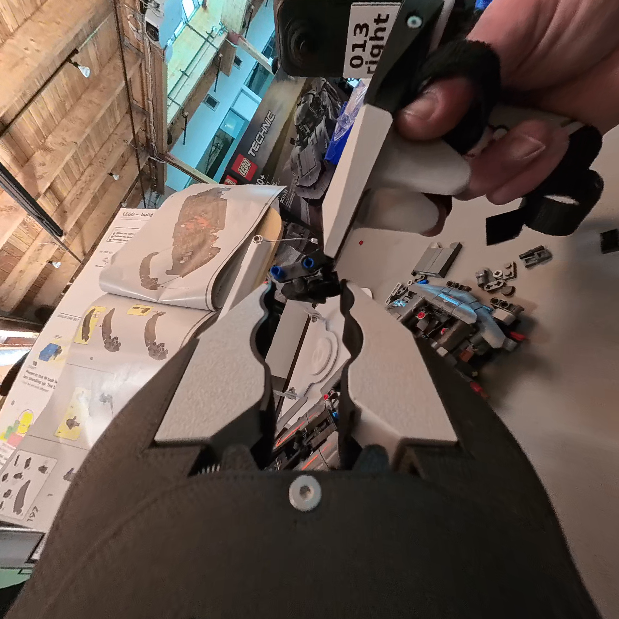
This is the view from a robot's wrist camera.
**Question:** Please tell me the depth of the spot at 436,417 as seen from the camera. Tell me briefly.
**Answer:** 67 mm.

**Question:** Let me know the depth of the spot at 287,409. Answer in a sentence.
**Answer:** It's about 451 mm away.

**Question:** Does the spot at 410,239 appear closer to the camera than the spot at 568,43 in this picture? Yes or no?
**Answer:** no

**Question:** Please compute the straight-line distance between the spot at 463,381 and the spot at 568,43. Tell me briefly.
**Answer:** Around 155 mm, point to point.

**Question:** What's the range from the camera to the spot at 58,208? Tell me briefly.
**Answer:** Estimated at 4413 mm.

